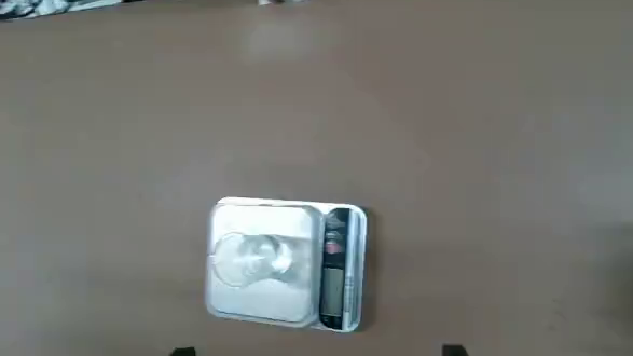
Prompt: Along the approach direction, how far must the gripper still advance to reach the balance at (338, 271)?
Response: 12.7 inches

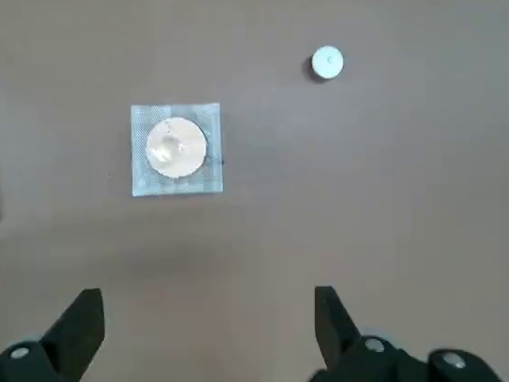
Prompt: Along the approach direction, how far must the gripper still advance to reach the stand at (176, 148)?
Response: 13.7 inches

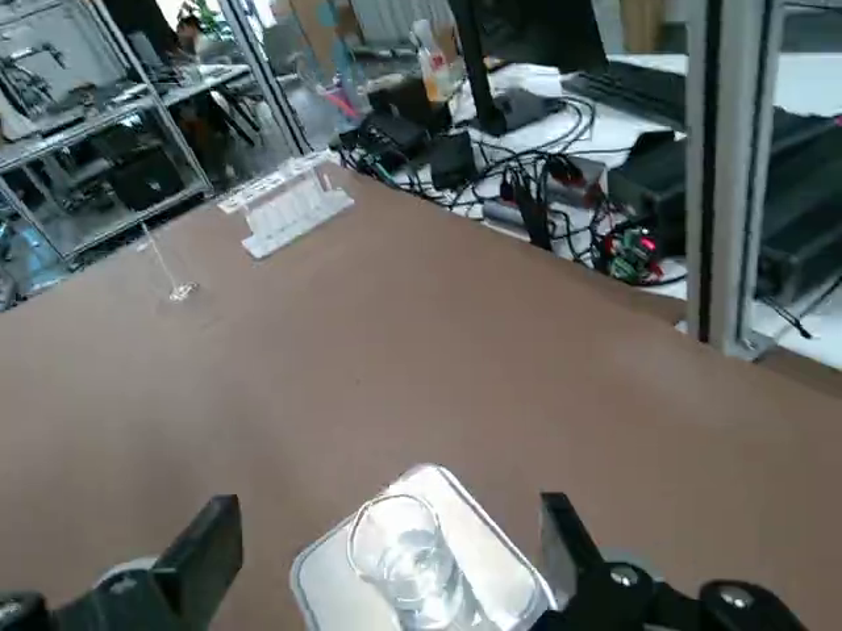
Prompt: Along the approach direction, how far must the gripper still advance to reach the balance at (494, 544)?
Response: 7.3 inches

